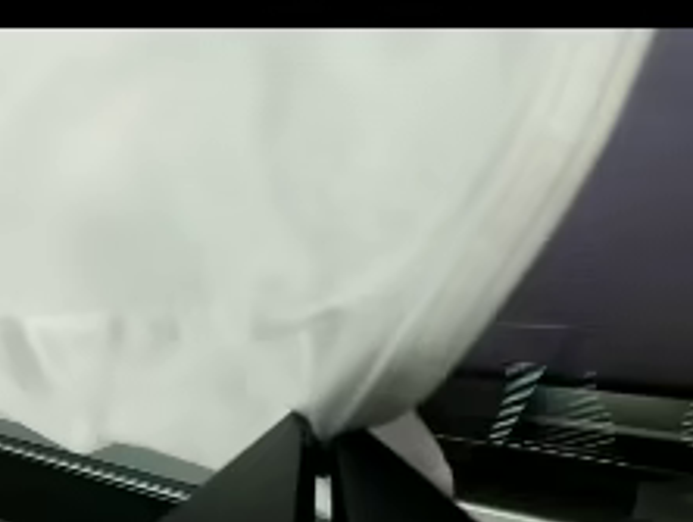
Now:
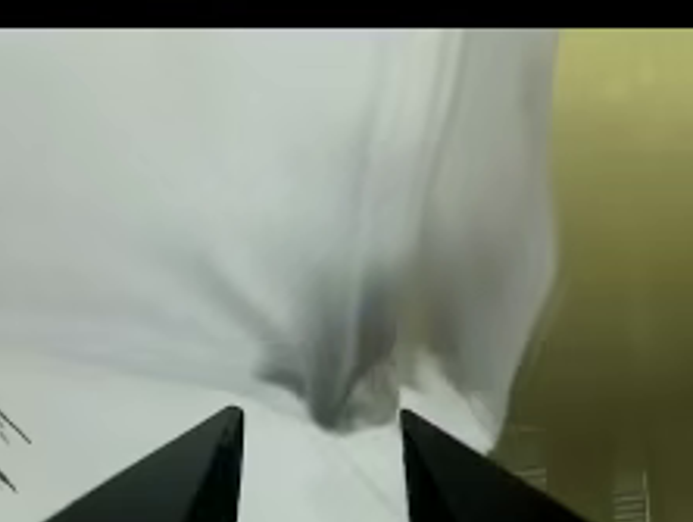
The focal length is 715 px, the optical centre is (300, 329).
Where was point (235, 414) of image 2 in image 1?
on the gripper
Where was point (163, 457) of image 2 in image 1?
on the gripper
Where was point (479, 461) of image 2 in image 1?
on the gripper
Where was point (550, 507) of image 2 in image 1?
on the gripper
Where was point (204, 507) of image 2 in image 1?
on the gripper
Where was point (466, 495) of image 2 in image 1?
on the gripper
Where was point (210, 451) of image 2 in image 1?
on the gripper
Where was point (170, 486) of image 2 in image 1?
on the gripper
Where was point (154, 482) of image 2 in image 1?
on the gripper
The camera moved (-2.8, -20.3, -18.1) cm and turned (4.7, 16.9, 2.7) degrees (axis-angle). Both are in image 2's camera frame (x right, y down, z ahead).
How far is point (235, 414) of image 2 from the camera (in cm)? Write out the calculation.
In image 1: it moves with the camera, so can't triangulate
Estimated depth ≈ 16.0 cm
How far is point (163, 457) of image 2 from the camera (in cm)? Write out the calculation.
In image 1: it moves with the camera, so can't triangulate
Estimated depth ≈ 13.3 cm
